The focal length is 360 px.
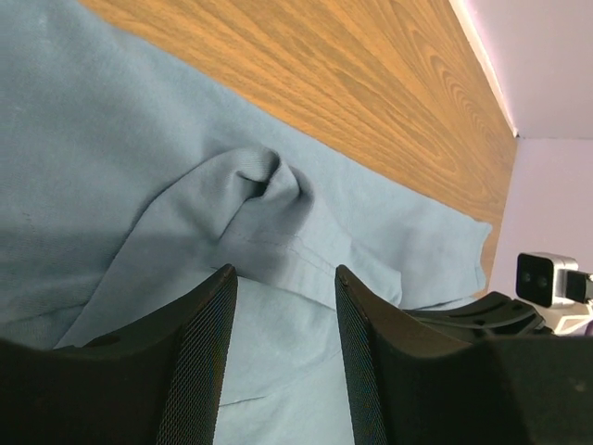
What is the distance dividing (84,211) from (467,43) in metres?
0.435

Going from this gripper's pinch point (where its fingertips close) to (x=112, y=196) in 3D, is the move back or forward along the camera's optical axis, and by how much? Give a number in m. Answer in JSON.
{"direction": "back", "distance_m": 0.019}

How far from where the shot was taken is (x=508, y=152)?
2.172 feet

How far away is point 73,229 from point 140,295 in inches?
1.40

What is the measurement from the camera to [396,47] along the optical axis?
282 mm

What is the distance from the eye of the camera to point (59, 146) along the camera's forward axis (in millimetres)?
114

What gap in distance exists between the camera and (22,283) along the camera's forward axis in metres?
0.109

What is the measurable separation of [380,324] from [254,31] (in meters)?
0.153

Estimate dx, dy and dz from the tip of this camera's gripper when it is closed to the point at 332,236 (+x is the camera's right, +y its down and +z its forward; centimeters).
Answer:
(2.6, -1.3, 6.8)

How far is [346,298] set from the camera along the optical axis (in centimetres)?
11.2

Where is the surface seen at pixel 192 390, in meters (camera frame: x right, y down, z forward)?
(-0.026, 0.041, 0.089)

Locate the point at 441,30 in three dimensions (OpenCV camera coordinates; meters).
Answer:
(0.137, -0.189, 0.344)

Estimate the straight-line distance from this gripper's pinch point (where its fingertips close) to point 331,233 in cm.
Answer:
7.2

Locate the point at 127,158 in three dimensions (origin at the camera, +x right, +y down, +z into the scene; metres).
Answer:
(-0.063, -0.025, 0.132)

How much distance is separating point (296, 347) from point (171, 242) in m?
0.114

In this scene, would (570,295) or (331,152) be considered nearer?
(331,152)

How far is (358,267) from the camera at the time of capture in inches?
9.98

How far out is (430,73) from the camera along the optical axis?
13.37 inches

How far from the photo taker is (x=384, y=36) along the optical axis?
266 millimetres

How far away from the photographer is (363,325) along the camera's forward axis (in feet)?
0.280

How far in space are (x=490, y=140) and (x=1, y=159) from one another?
0.600 meters

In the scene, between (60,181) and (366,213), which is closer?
(60,181)

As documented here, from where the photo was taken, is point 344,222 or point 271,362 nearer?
point 271,362

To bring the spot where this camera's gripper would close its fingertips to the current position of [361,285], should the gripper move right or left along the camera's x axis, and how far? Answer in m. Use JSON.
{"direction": "right", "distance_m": 0.027}

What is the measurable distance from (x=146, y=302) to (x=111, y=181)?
49 millimetres

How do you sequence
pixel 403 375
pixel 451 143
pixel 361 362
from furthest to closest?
pixel 451 143
pixel 361 362
pixel 403 375

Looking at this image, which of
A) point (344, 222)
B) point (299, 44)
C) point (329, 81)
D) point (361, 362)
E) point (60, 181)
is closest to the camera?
point (361, 362)
